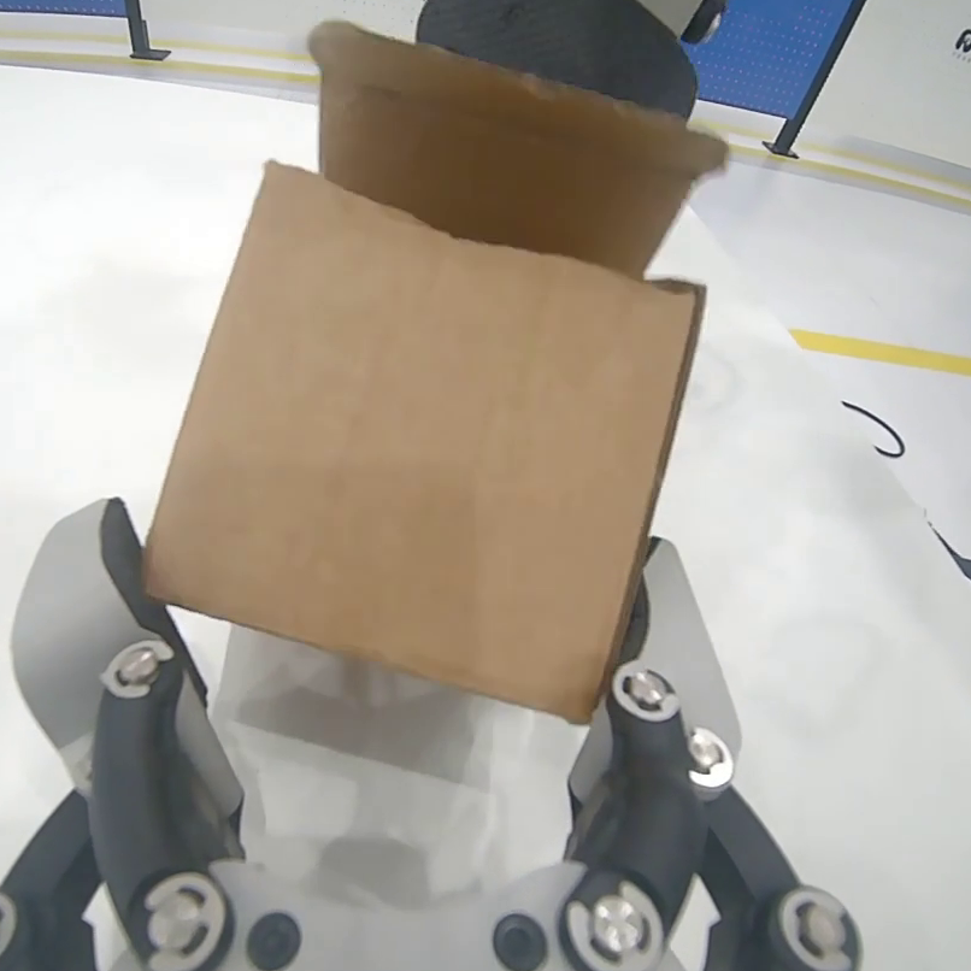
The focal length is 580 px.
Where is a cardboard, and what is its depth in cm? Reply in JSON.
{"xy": [421, 453], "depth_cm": 10.0}
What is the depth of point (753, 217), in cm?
205.7
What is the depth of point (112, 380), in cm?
22.3
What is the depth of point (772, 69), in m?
2.42
